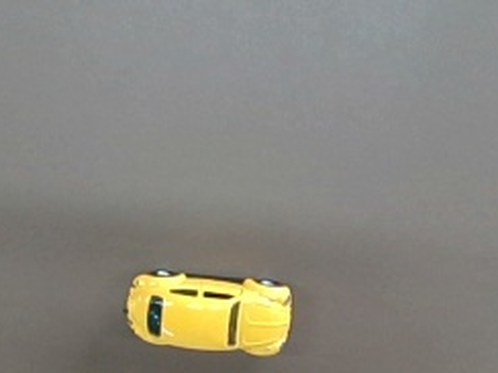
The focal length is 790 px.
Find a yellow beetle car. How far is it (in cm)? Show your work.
Position in the image: (172, 308)
Edge pixels: (127, 304), (290, 320)
Size in the image = √((290 - 127)² + (320 - 304)²) = 164 px
Real size ≈ 10.5 cm
Depth = focal length × real size / size in the image = 790 × 10.5 / 164 = 50.6 cm
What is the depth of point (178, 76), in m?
0.505
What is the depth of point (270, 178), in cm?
51.3
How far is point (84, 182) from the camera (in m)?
0.520
